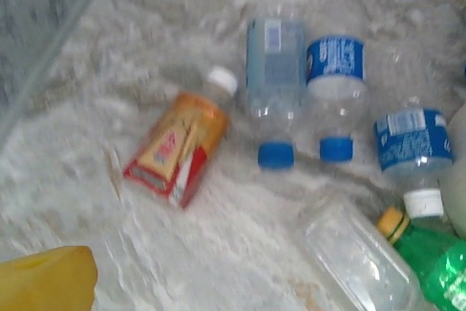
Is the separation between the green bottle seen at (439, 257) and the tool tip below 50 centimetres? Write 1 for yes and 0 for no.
1

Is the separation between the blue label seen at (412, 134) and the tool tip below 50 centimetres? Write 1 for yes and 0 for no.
1

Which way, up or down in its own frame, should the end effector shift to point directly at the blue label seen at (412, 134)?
down

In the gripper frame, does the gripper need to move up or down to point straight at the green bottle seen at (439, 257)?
down

